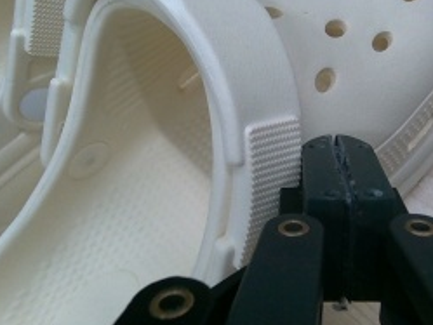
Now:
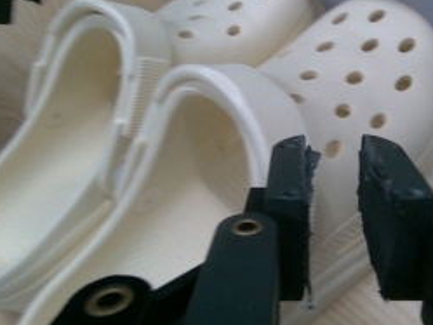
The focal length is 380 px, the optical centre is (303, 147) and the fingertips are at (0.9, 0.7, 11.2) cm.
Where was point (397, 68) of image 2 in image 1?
out of view
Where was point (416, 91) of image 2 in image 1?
[428, 1]
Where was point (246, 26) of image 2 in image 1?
out of view
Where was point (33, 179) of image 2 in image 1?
out of view
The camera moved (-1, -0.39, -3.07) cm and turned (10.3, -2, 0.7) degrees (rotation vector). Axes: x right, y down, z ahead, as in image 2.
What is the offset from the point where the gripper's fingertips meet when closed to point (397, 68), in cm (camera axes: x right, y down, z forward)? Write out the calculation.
Match in image 1: out of view, so can't triangulate
Depth by eye ≈ 17.2 cm
Right of the camera = (x - centre x) × depth / focal length = (397 - 303) × 17.2 / 380 = 4.3 cm
Down from the camera = (y - centre y) × depth / focal length = (68 - 147) × 17.2 / 380 = -3.6 cm
From the fingertips = (right, down, depth) - fingertips = (4.3, -3.6, 17.2) - (0.9, 0.7, 11.2) = (3.4, -4.3, 6.0) cm
Would closing now pinch that exact spot? no
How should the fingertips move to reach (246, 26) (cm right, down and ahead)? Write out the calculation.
Match in image 1: out of view, so can't triangulate
Depth by eye ≈ 20.9 cm
Right of the camera = (x - centre x) × depth / focal length = (246 - 303) × 20.9 / 380 = -3.1 cm
Down from the camera = (y - centre y) × depth / focal length = (26 - 147) × 20.9 / 380 = -6.7 cm
From the fingertips = (right, down, depth) - fingertips = (-3.1, -6.7, 20.9) - (0.9, 0.7, 11.2) = (-4.0, -7.4, 9.7) cm
Would closing now pinch that exact spot? no
